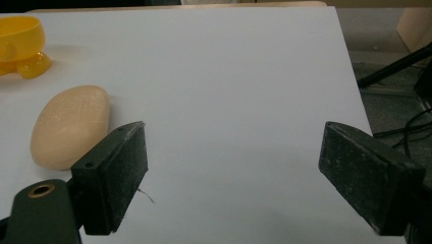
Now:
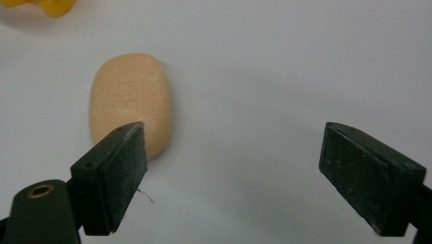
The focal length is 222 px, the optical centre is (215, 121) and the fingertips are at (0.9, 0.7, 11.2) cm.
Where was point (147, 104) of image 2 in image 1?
[85, 113]
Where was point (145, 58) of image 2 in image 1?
[91, 86]
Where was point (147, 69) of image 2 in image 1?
[90, 92]
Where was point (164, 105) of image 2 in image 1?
[100, 114]
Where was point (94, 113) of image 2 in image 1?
[38, 127]
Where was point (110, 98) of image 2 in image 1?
[53, 113]
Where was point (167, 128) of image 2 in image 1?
[101, 132]
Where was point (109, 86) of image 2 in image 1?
[55, 106]
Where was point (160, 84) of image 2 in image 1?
[100, 101]
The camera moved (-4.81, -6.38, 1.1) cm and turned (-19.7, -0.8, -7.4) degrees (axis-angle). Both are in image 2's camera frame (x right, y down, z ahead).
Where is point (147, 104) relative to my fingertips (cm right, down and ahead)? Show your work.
Match in image 1: (85, 113)
Lens distortion: small
Corrected for the turn = (85, 113) rotated by (19.7, 0.8, 7.4) degrees = (85, 14)
Parallax in y = 14 − 104 = -90 px
Pixels from centre = 14 − 121 = -107 px
Depth = (focal length × move down − pixels from centre × move ahead) / parallax = (222 × (-6.38) − (-107) × 1.1) / (-90) = (-1416.36 − (-117.7)) / (-90) = -1298.66 / (-90) = 14.4 cm
Right of the camera = (x − centre x) × depth / focal length = (147 − 215) × 14.4 / 222 = -4.4 cm
Down from the camera = (y − centre y) × depth / focal length = (104 − 121) × 14.4 / 222 = -1.1 cm
Offset = (right, down, depth) − fingertips = (-4.4, -1.1, 14.4) − (0.9, 0.7, 11.2) = (-5.3, -1.8, 3.2) cm
Between the fingers? no
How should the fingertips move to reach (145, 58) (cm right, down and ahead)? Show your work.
Match in image 1: (91, 86)
Lens distortion: small
Corrected for the turn = (91, 86) rotated by (19.7, 0.8, 7.4) degrees = (90, -18)
Parallax in y = -18 − 58 = -76 px
Pixels from centre = -18 − 121 = -139 px
Depth = (focal length × move down − pixels from centre × move ahead) / parallax = (222 × (-6.38) − (-139) × 1.1) / (-76) = (-1416.36 − (-152.9)) / (-76) = -1263.46 / (-76) = 16.6 cm
Right of the camera = (x − centre x) × depth / focal length = (145 − 215) × 16.6 / 222 = -5.2 cm
Down from the camera = (y − centre y) × depth / focal length = (58 − 121) × 16.6 / 222 = -4.7 cm
Offset = (right, down, depth) − fingertips = (-5.2, -4.7, 16.6) − (0.9, 0.7, 11.2) = (-6.1, -5.4, 5.4) cm
Between the fingers? no
